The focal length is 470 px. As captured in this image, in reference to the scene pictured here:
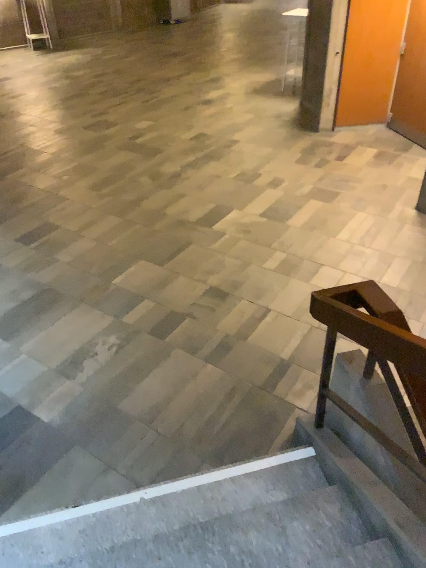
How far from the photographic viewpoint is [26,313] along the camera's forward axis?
3592 millimetres

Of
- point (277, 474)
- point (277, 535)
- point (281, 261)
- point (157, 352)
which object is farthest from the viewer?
point (281, 261)

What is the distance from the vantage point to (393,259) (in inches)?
159

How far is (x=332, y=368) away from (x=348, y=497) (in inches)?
24.0

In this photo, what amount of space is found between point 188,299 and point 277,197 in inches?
72.6

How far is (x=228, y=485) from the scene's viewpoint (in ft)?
7.58

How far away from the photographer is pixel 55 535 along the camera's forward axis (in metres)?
2.13

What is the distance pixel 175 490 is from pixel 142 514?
20cm

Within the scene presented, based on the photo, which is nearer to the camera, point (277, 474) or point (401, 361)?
point (401, 361)

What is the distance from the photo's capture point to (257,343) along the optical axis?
3.28m

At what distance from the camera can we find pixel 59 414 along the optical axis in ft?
9.25

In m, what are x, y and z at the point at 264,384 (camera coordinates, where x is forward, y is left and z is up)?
(2.99, -0.33, -0.67)

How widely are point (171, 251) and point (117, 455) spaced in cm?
206

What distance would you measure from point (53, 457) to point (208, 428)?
2.86ft

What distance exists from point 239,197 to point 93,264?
174cm

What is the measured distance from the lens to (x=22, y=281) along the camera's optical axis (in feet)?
12.9

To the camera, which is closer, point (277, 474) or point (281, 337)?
point (277, 474)

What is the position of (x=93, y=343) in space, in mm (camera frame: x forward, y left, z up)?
(3301, 833, -463)

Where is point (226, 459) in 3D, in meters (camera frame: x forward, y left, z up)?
(2.54, -0.08, -0.98)

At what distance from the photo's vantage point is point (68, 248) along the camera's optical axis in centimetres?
432

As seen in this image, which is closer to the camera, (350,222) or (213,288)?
(213,288)

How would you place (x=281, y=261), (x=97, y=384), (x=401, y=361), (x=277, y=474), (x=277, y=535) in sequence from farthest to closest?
(x=281, y=261)
(x=97, y=384)
(x=277, y=474)
(x=277, y=535)
(x=401, y=361)

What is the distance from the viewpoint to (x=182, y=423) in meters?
2.76
